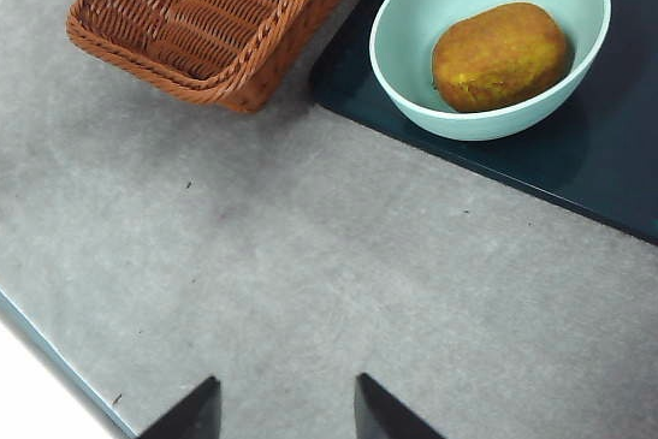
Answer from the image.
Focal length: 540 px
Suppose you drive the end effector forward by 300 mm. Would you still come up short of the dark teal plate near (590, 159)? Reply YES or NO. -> NO
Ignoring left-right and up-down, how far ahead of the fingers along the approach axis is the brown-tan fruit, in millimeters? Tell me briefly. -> Roughly 209 mm ahead of the tips.
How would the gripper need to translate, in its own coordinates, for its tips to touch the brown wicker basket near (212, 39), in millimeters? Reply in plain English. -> Should be 58 mm to the left, 82 mm up and 364 mm forward.
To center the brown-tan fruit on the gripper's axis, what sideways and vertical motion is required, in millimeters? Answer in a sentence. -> 117 mm to the right and 71 mm up should do it.
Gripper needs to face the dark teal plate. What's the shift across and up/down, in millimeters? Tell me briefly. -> 166 mm to the right and 17 mm up, roughly.
